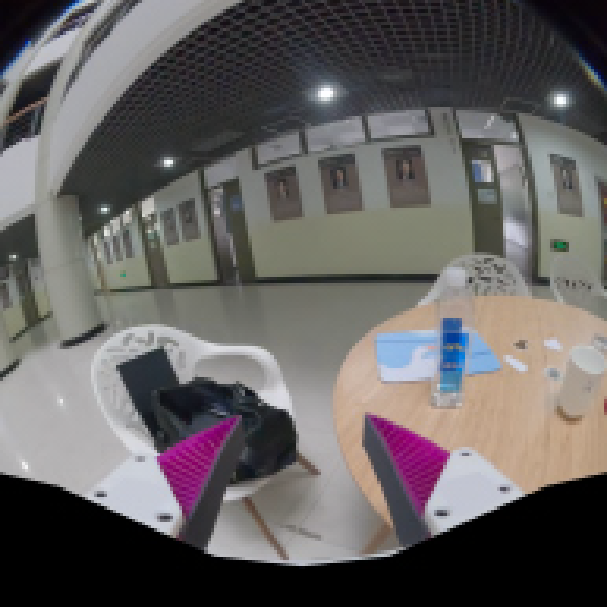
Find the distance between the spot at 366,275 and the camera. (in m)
4.43 meters
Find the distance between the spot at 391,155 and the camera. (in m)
3.58 meters
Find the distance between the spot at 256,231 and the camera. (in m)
4.94 meters
